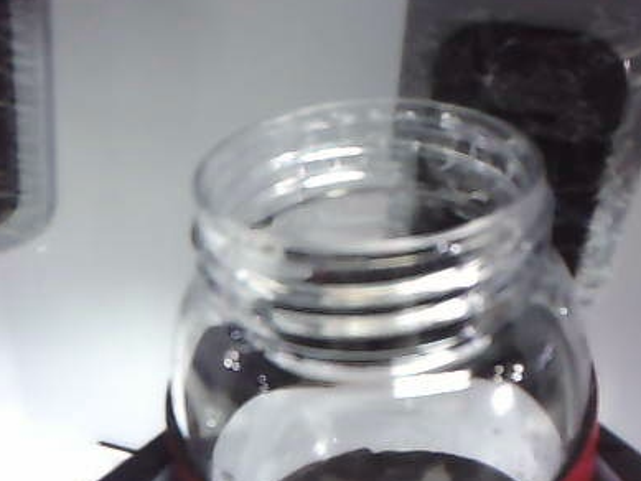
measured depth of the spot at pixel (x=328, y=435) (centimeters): 9
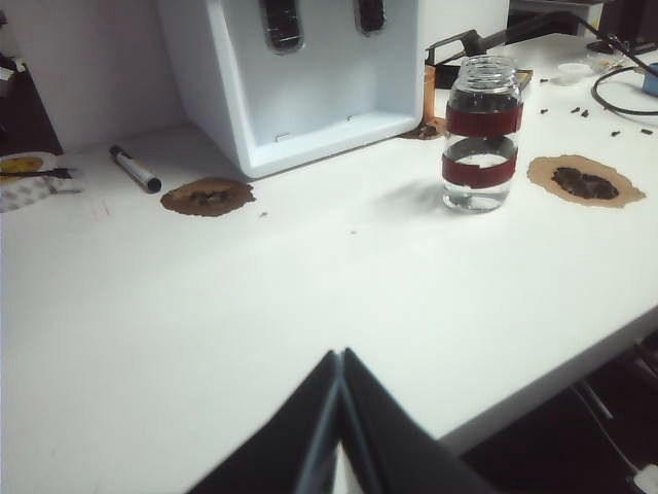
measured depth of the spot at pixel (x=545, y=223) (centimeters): 42
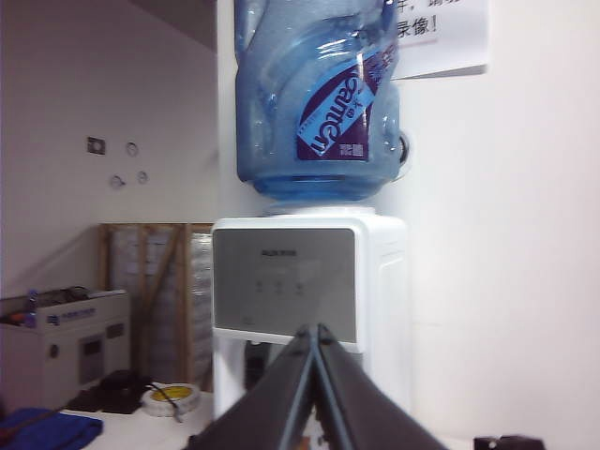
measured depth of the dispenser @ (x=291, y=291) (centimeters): 59
